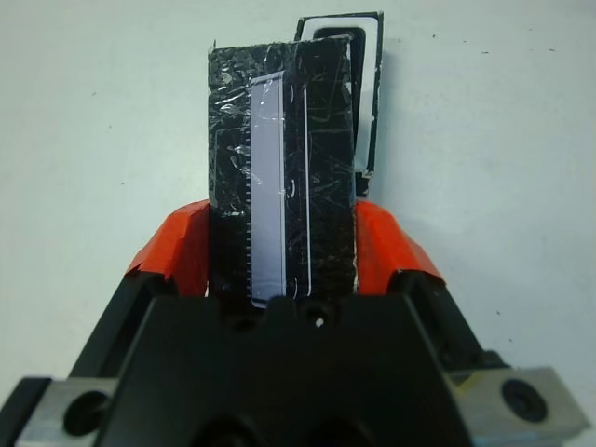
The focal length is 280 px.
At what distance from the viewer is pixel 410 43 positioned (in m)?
0.18

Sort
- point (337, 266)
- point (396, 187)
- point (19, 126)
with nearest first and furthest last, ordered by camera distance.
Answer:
1. point (337, 266)
2. point (396, 187)
3. point (19, 126)

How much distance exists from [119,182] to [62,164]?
48mm

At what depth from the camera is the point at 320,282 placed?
10.8 cm

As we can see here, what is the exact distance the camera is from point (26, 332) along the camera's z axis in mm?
148

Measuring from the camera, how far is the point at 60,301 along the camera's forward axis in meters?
0.15

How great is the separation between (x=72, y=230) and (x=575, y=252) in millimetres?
265

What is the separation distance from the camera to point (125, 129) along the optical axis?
190mm

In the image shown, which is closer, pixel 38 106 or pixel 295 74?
pixel 295 74

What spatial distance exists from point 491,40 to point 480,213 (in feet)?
0.42

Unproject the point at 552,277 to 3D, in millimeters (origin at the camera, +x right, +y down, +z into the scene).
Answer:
(124, 19, 125)

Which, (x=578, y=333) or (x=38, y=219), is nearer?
(x=578, y=333)

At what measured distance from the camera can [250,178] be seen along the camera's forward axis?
0.12 meters

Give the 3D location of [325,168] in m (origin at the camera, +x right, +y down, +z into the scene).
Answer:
(0.018, -0.026, 0.111)

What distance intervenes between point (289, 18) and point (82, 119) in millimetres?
165

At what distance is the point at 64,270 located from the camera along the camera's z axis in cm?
15.8

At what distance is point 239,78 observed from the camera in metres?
0.12

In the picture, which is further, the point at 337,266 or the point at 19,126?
the point at 19,126

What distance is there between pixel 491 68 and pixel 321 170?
150 mm

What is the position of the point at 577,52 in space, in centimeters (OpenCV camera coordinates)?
(18.9, -11.5, 16.5)

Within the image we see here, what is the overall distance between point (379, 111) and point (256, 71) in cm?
8.2

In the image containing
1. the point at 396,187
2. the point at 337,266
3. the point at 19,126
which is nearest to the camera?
the point at 337,266

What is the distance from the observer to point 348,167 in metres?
0.11
